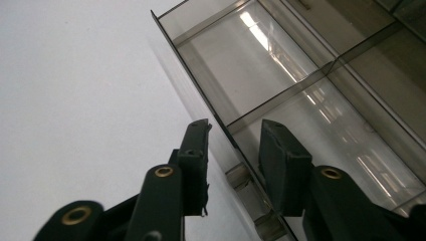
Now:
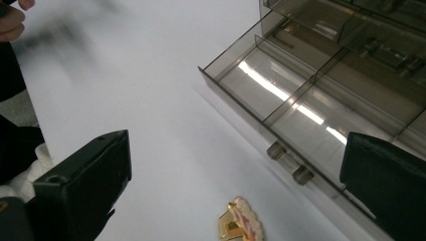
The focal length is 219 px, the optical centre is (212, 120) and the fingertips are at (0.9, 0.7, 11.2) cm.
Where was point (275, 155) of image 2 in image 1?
[237, 184]
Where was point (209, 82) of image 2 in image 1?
[168, 41]
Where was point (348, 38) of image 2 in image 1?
[409, 7]
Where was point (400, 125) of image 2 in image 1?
out of view
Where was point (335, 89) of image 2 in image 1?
[355, 91]
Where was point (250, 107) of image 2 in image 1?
[222, 94]
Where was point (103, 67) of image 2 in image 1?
out of view
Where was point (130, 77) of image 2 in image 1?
[67, 9]
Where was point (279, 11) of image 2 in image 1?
out of view
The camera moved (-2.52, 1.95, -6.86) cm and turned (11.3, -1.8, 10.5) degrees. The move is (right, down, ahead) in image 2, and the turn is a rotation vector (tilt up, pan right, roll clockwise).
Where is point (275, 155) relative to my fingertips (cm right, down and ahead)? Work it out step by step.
Same point in image 1: (237, 184)
Lens distortion: small
Corrected for the turn = (237, 184) rotated by (-11.3, 1.8, -10.5) degrees = (263, 228)
Parallax in y = 228 − 155 = 73 px
Pixels from centre = 228 − 120 = 108 px
Depth = (focal length × move down − pixels from centre × move ahead) ÷ parallax = (219 × 1.95 − 108 × (-6.86)) ÷ 73 = (427.05 − (-740.88)) ÷ 73 = 1167.93 ÷ 73 = 16.0 cm
Right of the camera = (x − centre x) × depth ÷ focal length = (275 − 212) × 16.0 ÷ 219 = 4.6 cm
Down from the camera = (y − centre y) × depth ÷ focal length = (155 − 120) × 16.0 ÷ 219 = 2.6 cm
Offset = (right, down, depth) − fingertips = (4.6, 2.6, 16.0) − (0.9, 0.7, 11.2) = (3.7, 1.9, 4.8) cm
Between the fingers? no
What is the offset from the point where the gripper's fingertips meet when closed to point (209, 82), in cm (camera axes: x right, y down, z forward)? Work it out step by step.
Same point in image 1: (168, 41)
Lens distortion: small
Corrected for the turn = (168, 41) rotated by (-11.3, 1.8, -10.5) degrees = (168, 95)
Parallax in x = 168 − 209 = -41 px
Pixels from centre = 168 − 212 = -44 px
Depth = (focal length × move right − pixels from centre × move ahead) ÷ parallax = (219 × (-2.52) − (-44) × (-6.86)) ÷ (-41) = (-551.88 − 301.84) ÷ (-41) = -853.72 ÷ (-41) = 20.8 cm
Right of the camera = (x − centre x) × depth ÷ focal length = (209 − 212) × 20.8 ÷ 219 = -0.3 cm
Down from the camera = (y − centre y) × depth ÷ focal length = (82 − 120) × 20.8 ÷ 219 = -3.6 cm
Offset = (right, down, depth) − fingertips = (-0.3, -3.6, 20.8) − (0.9, 0.7, 11.2) = (-1.2, -4.3, 9.6) cm
Between the fingers? no
